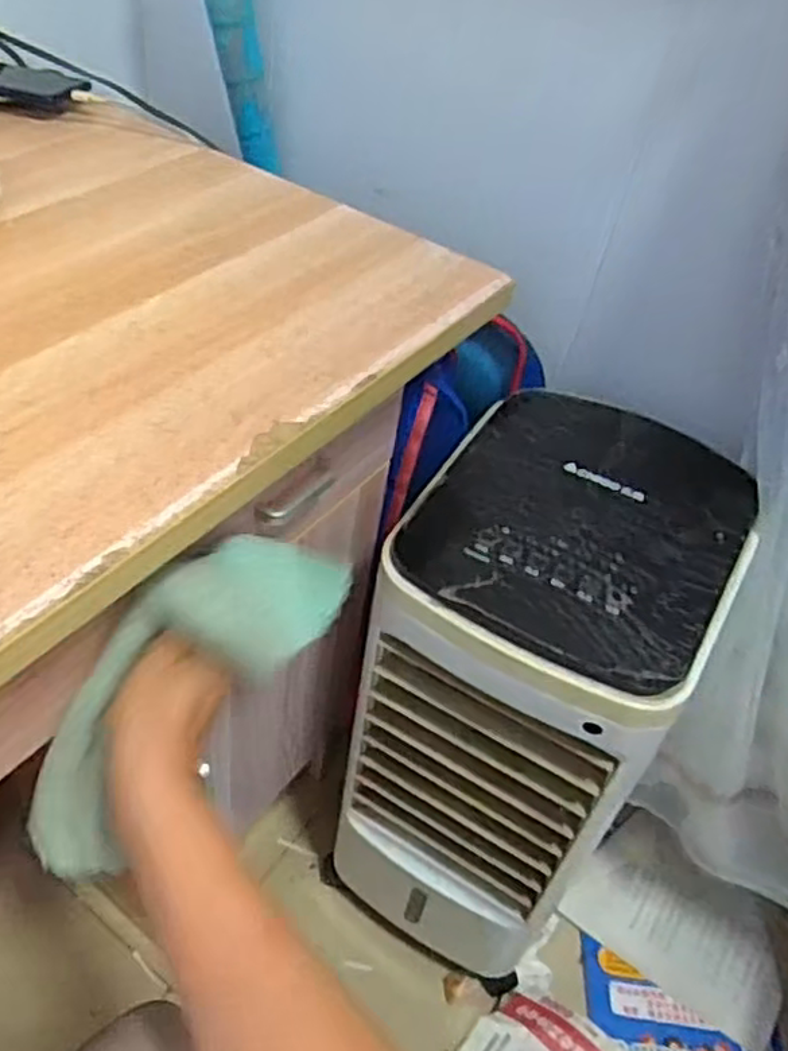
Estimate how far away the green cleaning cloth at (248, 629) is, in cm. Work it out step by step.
Opposite edges: (315, 550), (43, 868)
Physical size ≈ 23.9 cm
Size in the image = √((315 - 43)² + (868 - 550)²) = 418 px
Focal length ≈ 830 px
Depth = focal length × physical size / size in the image = 830 × 23.9 / 418 = 47.5 cm
